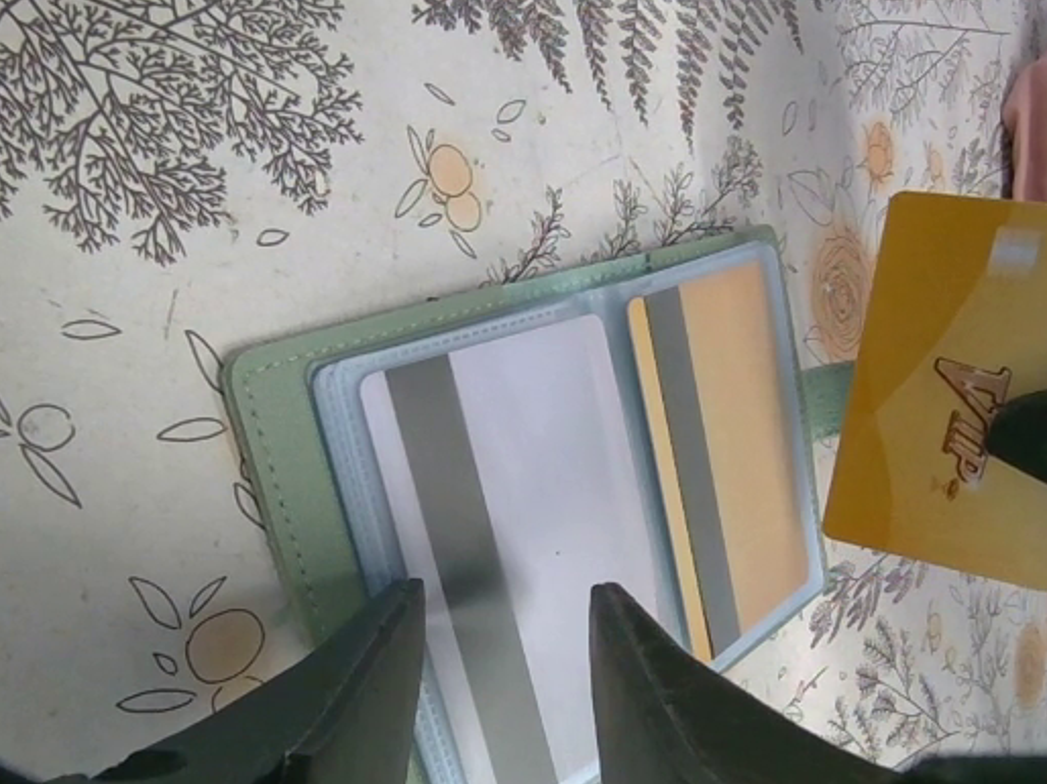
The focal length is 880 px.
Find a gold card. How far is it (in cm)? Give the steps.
Location: (1015, 284)
Endpoints: (948, 565), (1038, 205)
Span in pixels = sqrt((1038 - 948)^2 + (565 - 205)^2) = 371 px
Physical span: about 8.1 cm
Distance = focal length * physical span / span in pixels = 880 * 8.1 / 371 = 19.2 cm
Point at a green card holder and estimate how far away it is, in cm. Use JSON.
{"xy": [265, 377], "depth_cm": 13.8}
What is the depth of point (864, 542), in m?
0.214
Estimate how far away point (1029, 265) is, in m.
0.179
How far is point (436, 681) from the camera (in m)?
0.152
